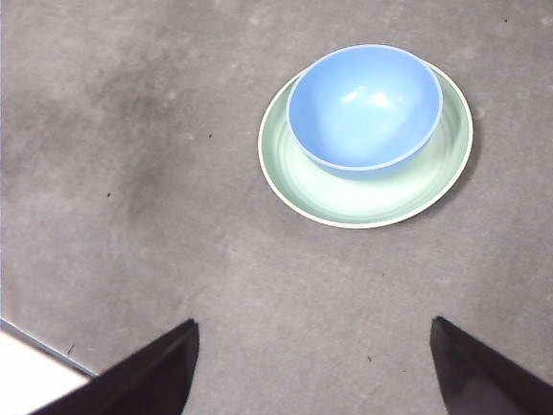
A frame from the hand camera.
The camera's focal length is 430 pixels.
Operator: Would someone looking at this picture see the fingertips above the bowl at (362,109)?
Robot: No.
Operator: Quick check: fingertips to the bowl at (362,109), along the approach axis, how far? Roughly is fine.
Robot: Approximately 36 cm.
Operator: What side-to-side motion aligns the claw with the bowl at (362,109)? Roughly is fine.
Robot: 5 cm to the right, more or less.
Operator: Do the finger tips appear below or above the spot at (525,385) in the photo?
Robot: The finger tips appear above the spot at (525,385) in the photo.
